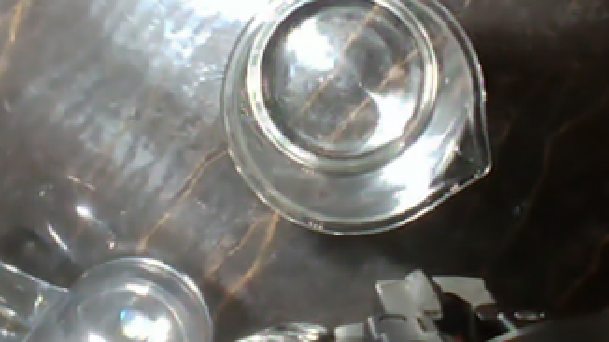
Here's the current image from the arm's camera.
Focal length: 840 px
<question>What's the range from the camera to point (318, 144)? (in centimetres) A rough figure will do. Say it as you would aloud.</question>
<answer>thirty-eight centimetres</answer>
<question>Range to point (256, 232)? (in centimetres) A rough figure will do. Say it as you would aloud.</question>
<answer>thirty-nine centimetres</answer>
<question>Please tell me the depth of point (324, 245) as seen from the camera. (in centimetres) A rough figure will do. Say it as you would aloud.</question>
<answer>thirty-nine centimetres</answer>
<question>Using depth, how far is point (548, 212) from point (510, 228)? (in centimetres) A rough figure will do. Say it as you would aloud.</question>
<answer>two centimetres</answer>
<question>depth of point (548, 212)
(in centimetres) A rough figure will do. Say it as you would aloud.</question>
<answer>thirty-nine centimetres</answer>
<question>Point (510, 228) closer than 70 centimetres to the lens?</question>
<answer>yes</answer>
<question>What is the distance between the camera and point (247, 283)? (in centimetres) A rough figure will do. Say it as you would aloud.</question>
<answer>forty centimetres</answer>
<question>At what distance from the camera does point (531, 245) appear? (in centimetres) A rough figure will do. Say it as you would aloud.</question>
<answer>thirty-nine centimetres</answer>
